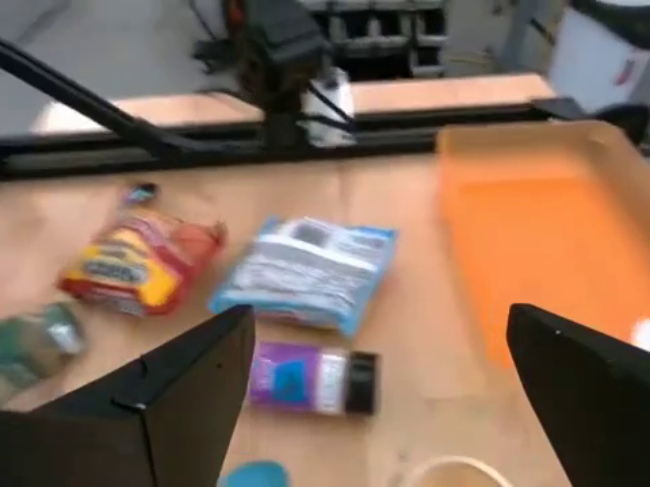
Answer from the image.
Of the spot at pixel [450, 73] and the spot at pixel [191, 299], which one is farther from the camera?
Answer: the spot at pixel [450, 73]
What's the distance to the spot at pixel [396, 77] from the camera position? A rough figure will do.
Answer: 2.1 metres
Looking at this photo, is the spot at pixel [333, 43] or the spot at pixel [259, 252] farther from where the picture was taken?
Answer: the spot at pixel [333, 43]
For this image, determine the depth of the spot at pixel [383, 61]. A rough figure will do.
Answer: 2.0 metres
Estimate how far from the lens the spot at pixel [4, 22] is. A rough figure will do.
Answer: 3.0 metres
need distance the spot at pixel [383, 61] to the spot at pixel [450, 73]
A rough figure will do.
Answer: 0.6 metres
